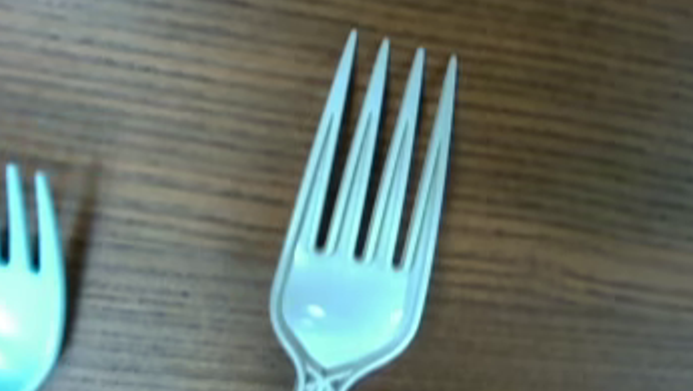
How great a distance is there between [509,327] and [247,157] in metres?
0.063

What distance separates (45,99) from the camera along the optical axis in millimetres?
118

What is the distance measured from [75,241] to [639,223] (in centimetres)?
11.0

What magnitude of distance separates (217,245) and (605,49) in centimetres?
8.1

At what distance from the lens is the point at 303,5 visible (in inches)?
4.50

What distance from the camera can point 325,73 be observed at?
117 mm

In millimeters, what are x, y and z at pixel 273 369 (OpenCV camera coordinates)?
(-15, 36, 133)

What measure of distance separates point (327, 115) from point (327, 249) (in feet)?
0.078

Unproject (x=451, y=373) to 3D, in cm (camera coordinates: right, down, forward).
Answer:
(2.2, 3.7, 13.5)

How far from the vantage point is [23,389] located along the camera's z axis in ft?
0.410

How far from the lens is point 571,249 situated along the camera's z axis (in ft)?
0.419

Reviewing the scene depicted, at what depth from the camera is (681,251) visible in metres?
0.128

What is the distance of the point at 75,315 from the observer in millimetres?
129

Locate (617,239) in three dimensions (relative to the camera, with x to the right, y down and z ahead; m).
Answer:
(0.054, 0.009, 0.127)

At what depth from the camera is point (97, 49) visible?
0.380 ft

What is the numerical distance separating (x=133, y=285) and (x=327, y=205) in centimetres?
4.3

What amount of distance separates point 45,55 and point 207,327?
0.059m

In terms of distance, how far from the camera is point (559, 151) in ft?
0.401
